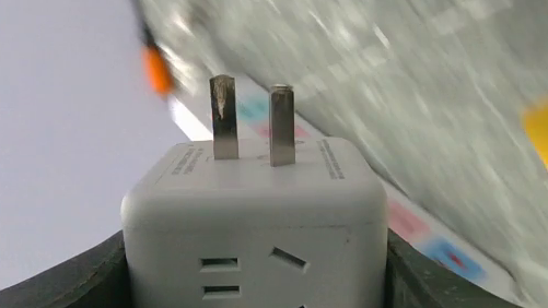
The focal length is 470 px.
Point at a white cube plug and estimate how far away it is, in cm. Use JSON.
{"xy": [256, 213], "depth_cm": 9.4}
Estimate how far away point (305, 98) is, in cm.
38.2
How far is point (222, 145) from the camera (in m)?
0.119
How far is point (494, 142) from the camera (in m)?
0.241
